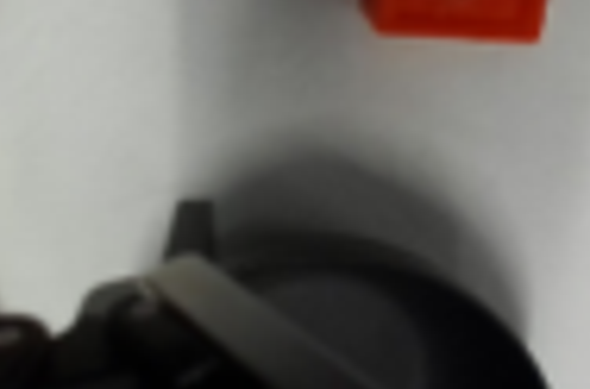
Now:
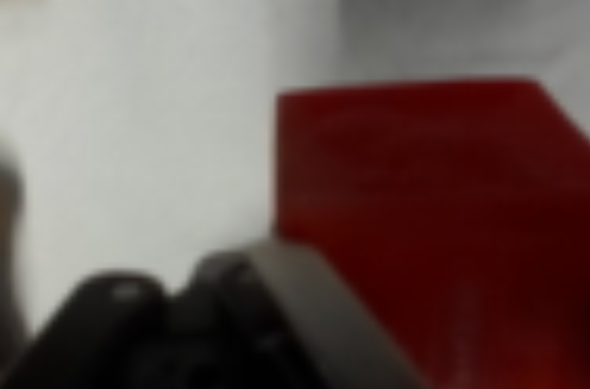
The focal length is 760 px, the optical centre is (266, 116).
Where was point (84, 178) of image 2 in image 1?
[53, 121]
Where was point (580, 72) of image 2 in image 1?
hidden
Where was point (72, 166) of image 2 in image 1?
[41, 108]
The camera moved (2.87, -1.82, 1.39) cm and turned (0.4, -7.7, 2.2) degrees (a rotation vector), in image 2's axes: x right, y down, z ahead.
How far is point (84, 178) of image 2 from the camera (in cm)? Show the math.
In image 1: (53, 121)
Lens distortion: small
Without the rotation = (53, 121) rotated by (-0.4, 7.7, -2.2) degrees = (160, 132)
Disparity in x = 160 - 84 = 76 px
Pixels from centre = 160 - 266 = -106 px
Depth = (focal length * move right - pixels from centre * move ahead) / disparity = (760 * 2.87 - (-106) * 1.39) / 76 = (2181.2 - (-147.34)) / 76 = 2328.54 / 76 = 30.6 cm
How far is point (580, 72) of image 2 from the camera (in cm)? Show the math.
In image 1: hidden, so can't triangulate
Estimated depth ≈ 27.0 cm
